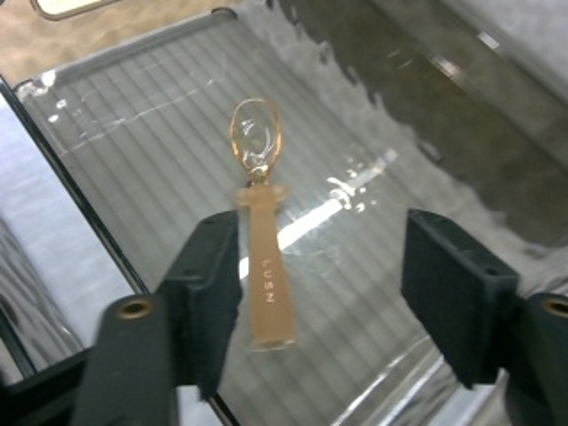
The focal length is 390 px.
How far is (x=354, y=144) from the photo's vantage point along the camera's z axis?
0.23 metres

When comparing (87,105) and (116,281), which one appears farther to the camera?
(87,105)

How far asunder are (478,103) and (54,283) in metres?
0.20

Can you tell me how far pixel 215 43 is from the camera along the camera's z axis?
25.5 cm

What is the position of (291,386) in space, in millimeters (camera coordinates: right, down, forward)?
(4, 76, 169)

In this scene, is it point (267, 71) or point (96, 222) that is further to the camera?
point (267, 71)

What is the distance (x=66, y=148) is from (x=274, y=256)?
4.95 inches

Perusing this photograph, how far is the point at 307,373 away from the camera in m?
0.17

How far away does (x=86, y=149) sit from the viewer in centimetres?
20.6

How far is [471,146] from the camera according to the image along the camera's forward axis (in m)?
0.17

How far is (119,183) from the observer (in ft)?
0.66

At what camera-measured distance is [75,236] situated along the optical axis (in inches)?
7.28

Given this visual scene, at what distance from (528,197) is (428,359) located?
8.8cm

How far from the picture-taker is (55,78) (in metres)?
0.22

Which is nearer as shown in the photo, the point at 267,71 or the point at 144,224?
the point at 144,224

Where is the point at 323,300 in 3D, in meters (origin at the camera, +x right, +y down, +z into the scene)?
(0.020, 0.043, 0.189)

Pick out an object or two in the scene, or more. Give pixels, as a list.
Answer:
- clear spoon (263,220)

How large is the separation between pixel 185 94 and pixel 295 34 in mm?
76
